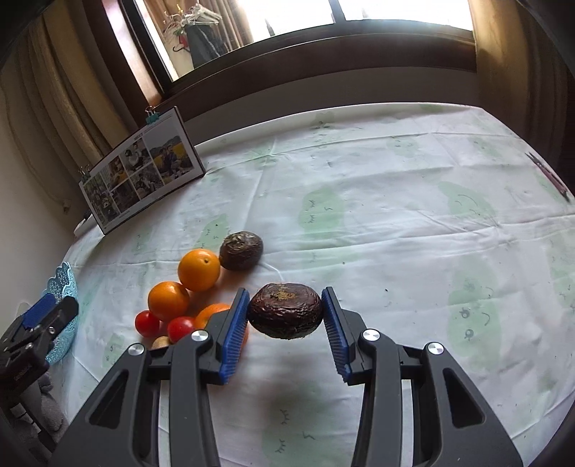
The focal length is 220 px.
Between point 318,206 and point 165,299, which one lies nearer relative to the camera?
point 165,299

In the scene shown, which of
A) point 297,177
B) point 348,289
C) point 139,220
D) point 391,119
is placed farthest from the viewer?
point 139,220

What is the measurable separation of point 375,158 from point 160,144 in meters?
0.355

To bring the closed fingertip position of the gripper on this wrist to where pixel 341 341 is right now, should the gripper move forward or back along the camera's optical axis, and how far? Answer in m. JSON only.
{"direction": "back", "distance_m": 0.055}

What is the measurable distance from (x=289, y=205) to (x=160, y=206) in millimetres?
259

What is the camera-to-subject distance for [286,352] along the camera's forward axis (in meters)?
0.133

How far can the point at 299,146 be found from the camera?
31.8 centimetres

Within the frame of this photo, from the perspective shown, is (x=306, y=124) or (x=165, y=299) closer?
(x=165, y=299)

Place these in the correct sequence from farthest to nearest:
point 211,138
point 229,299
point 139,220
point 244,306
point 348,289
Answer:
point 211,138, point 139,220, point 229,299, point 348,289, point 244,306

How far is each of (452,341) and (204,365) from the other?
0.456 ft

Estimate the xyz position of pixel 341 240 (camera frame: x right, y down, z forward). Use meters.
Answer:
(0.047, 0.002, 0.182)

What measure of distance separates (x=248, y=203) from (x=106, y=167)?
1.122 feet

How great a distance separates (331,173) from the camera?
0.249m

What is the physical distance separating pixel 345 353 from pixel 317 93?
67.9cm

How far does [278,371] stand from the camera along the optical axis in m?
0.125

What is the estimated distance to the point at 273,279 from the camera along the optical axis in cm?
17.7

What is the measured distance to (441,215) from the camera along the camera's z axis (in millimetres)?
162

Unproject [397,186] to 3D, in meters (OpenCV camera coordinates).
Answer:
(0.115, -0.052, 0.203)

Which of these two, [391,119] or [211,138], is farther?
[211,138]

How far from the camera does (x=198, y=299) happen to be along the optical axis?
0.610 feet

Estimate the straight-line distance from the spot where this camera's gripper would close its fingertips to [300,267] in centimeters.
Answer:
5.0

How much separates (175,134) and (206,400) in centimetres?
39.9

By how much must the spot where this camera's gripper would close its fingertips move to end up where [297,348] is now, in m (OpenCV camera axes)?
(0.006, 0.037, 0.004)

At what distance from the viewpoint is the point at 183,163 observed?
352mm

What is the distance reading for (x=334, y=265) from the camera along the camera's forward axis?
0.167m

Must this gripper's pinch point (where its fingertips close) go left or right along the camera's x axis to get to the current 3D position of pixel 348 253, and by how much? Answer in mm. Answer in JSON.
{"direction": "right", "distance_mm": 49}

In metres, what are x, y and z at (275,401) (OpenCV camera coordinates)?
(-0.007, 0.104, 0.111)
